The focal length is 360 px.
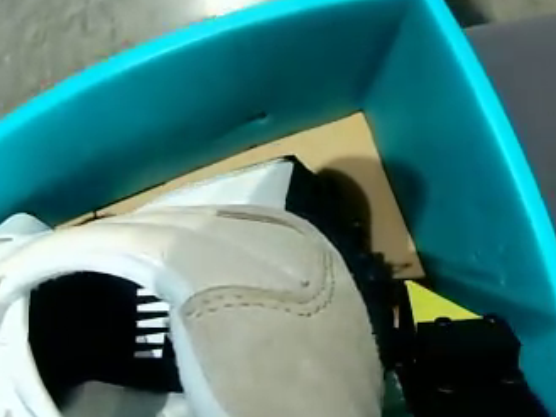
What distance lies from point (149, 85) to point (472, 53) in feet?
0.379

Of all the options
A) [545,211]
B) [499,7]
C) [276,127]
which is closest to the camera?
[545,211]

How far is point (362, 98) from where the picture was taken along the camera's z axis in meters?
0.211

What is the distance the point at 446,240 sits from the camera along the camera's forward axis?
16.8 cm

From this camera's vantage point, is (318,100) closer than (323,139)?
Yes

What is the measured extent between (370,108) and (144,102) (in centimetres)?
14.1

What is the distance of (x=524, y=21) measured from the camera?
24.1cm

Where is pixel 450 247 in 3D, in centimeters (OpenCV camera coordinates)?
(8.6, 2.2, 16.6)

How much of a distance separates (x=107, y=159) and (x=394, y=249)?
18.3cm

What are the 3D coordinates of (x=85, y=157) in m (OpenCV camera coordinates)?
(-0.097, -0.020, 0.157)

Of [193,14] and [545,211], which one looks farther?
[193,14]

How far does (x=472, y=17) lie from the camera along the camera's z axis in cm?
103.3

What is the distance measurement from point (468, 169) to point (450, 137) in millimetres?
15

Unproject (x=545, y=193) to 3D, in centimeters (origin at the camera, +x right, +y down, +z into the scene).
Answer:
(21.3, -0.6, 22.9)

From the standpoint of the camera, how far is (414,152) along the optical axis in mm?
167

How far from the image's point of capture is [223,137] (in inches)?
7.83

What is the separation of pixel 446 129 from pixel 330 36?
0.194ft

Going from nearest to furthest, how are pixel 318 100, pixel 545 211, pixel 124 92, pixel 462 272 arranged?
pixel 545 211, pixel 124 92, pixel 462 272, pixel 318 100

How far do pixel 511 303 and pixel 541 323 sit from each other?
0.064 ft

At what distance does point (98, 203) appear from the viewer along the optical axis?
0.232 m

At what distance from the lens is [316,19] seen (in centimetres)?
11.0

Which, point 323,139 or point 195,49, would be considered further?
point 323,139

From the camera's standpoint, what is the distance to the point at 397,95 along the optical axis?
160 millimetres
